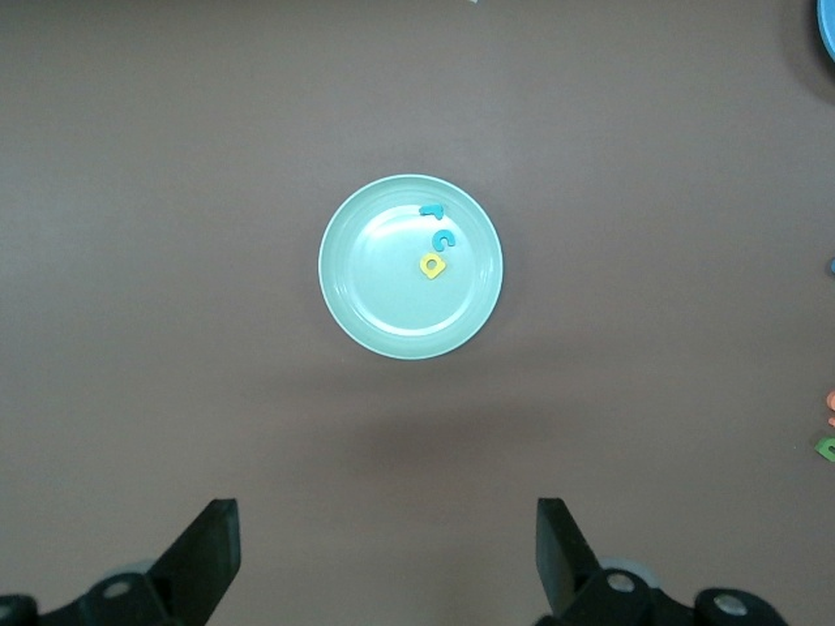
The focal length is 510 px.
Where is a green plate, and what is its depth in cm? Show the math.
Position in the image: (359, 294)
Edge pixels: (318, 267), (502, 267)
Size in pixels = 502 − 318 = 184 px
True size ≈ 19.8 cm
Depth = focal length × true size / size in pixels = 510 × 19.8 / 184 = 54.9 cm
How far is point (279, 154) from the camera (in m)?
0.555
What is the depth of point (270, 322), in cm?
58.0
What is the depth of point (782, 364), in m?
0.564
